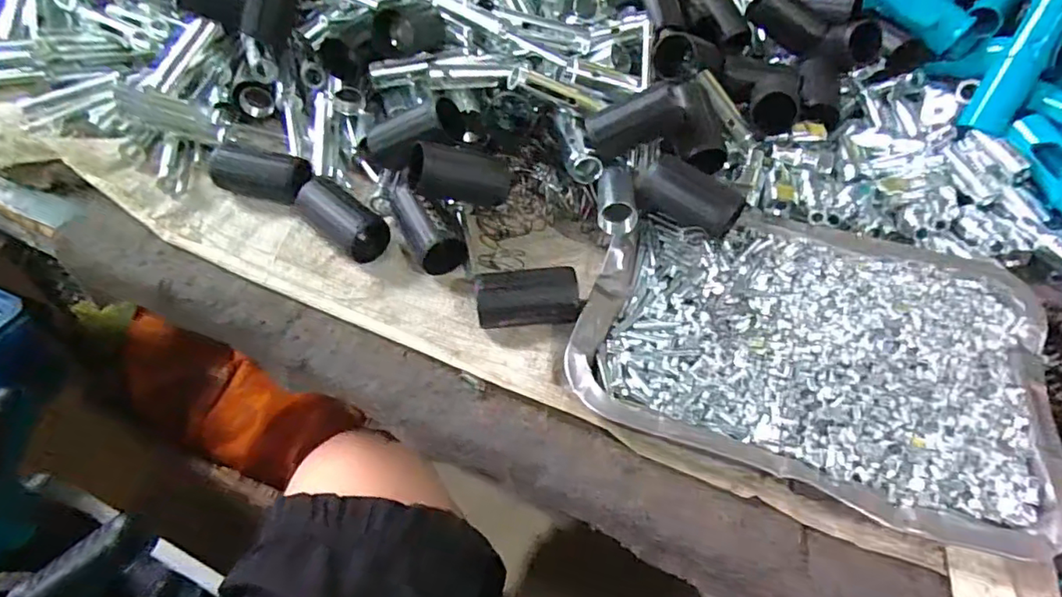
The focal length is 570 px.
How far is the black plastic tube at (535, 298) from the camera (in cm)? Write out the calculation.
Edges: (475, 301), (579, 293)
Physical span ~ 6.3 cm
Span in the image = sqrt((579 - 475)**2 + (301 - 293)**2) = 104 px
Depth = focal length * physical span / span in the image = 570 * 6.3 / 104 = 34.5 cm
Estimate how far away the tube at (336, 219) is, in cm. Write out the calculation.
Edges: (299, 189), (384, 251)
Physical span ~ 7.3 cm
Span in the image = sqrt((384 - 299)**2 + (251 - 189)**2) = 105 px
Depth = focal length * physical span / span in the image = 570 * 7.3 / 105 = 39.6 cm
